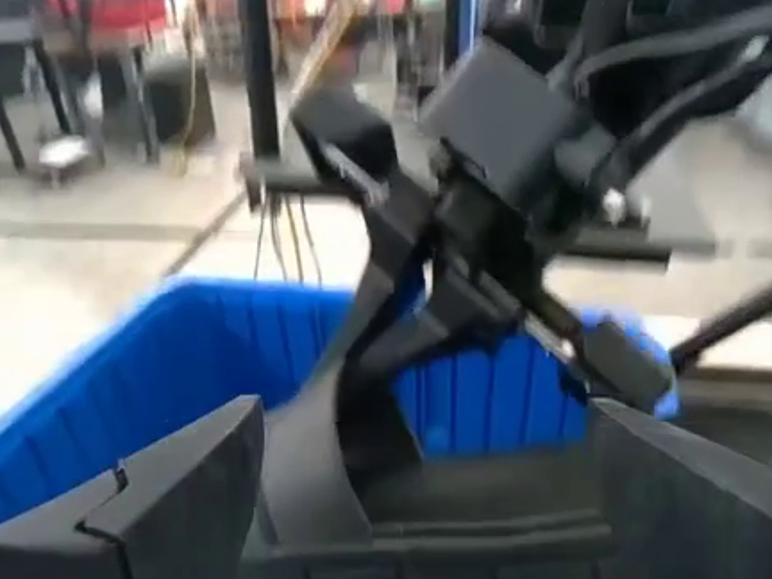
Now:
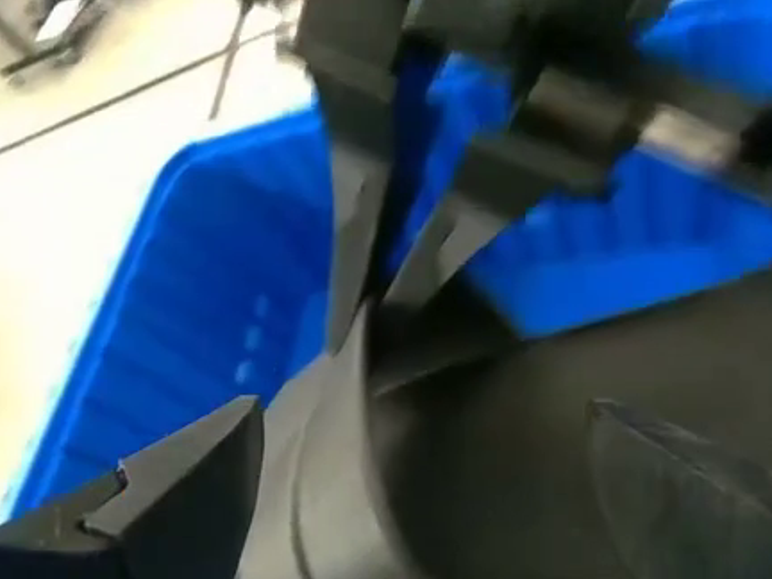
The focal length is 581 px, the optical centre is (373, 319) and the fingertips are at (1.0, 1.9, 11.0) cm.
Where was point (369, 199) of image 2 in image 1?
[375, 298]
